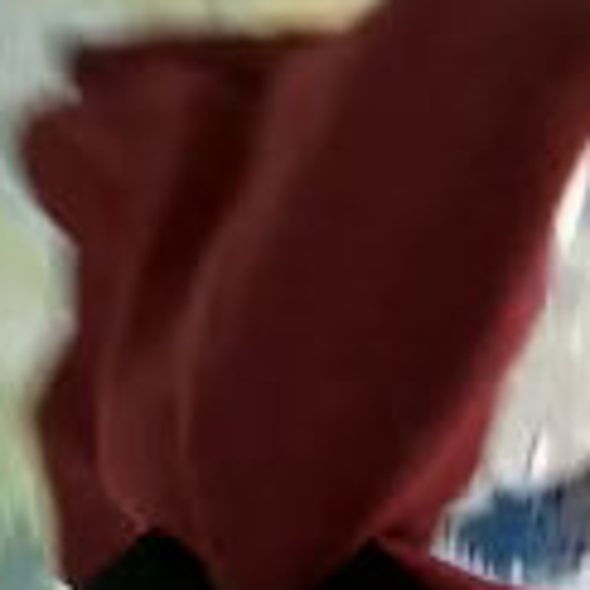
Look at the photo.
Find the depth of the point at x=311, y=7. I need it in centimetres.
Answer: 36.3
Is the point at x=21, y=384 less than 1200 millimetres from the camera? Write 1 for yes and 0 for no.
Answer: 1
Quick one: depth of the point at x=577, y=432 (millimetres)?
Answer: 299
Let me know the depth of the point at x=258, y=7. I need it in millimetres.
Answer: 381
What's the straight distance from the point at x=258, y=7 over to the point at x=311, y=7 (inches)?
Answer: 1.0
